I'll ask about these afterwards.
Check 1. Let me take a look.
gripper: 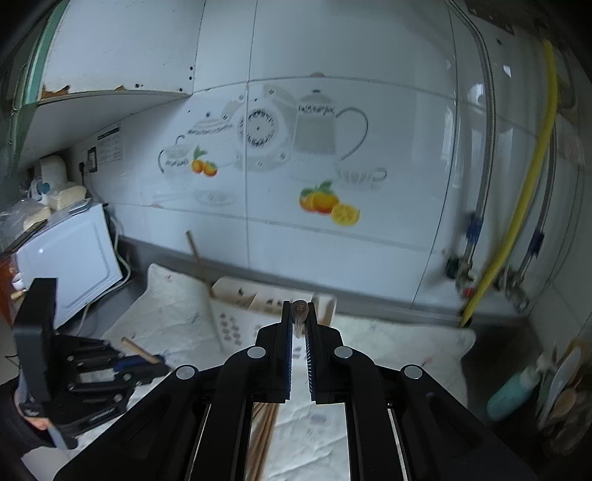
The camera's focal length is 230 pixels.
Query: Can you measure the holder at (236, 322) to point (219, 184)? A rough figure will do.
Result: Approximately 25 centimeters
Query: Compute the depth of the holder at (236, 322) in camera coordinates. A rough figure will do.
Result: Approximately 33 centimeters
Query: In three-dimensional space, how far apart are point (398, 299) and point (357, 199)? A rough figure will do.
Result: Approximately 20 centimeters
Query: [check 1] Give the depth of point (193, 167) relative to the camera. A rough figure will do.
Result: Approximately 39 centimeters
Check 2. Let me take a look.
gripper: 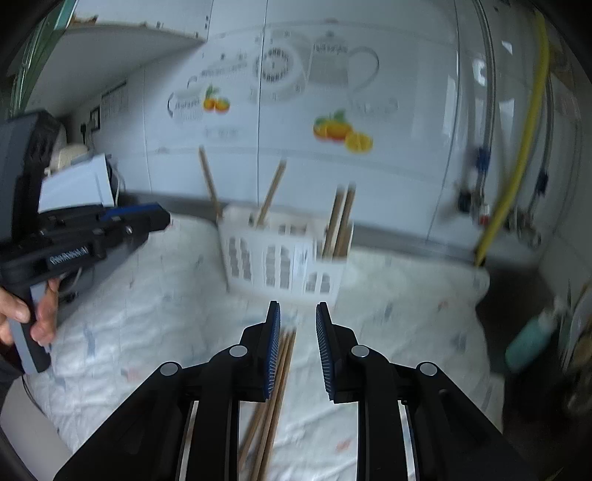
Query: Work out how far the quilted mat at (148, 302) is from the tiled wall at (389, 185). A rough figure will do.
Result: Approximately 46 centimeters
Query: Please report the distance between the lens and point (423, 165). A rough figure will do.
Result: Approximately 31 centimeters
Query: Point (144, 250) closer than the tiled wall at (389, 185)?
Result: No
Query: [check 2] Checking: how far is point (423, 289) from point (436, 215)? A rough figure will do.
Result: Approximately 14 centimeters
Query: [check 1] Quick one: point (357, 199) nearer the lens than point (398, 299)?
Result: Yes
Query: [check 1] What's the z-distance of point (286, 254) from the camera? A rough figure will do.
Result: Approximately 41 centimeters
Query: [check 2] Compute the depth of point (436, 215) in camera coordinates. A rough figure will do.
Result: Approximately 34 centimeters
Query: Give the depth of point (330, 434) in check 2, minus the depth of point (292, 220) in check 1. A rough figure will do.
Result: -18 centimeters
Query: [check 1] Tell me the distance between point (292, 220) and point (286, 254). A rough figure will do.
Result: Approximately 7 centimeters
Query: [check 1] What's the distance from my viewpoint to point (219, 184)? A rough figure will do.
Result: Approximately 39 centimeters
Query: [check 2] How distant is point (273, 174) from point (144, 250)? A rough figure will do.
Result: Approximately 36 centimeters
